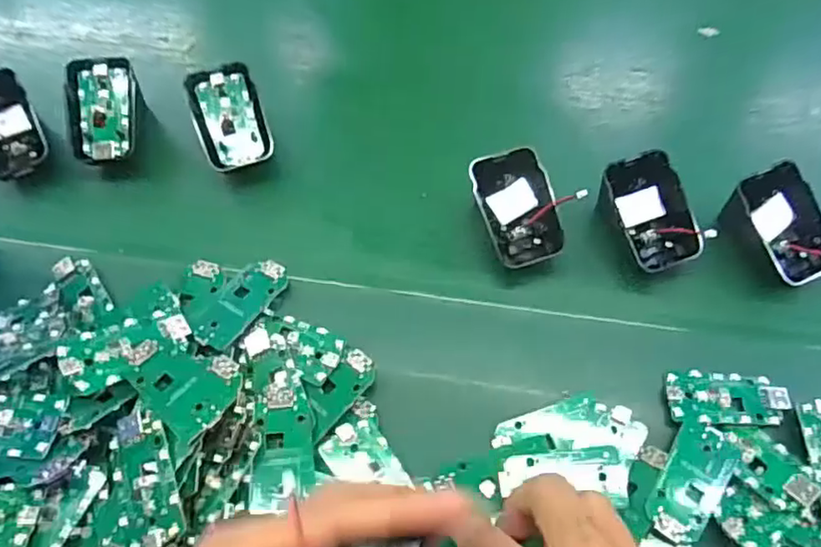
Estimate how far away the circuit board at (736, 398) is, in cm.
33.4
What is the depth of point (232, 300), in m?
0.351
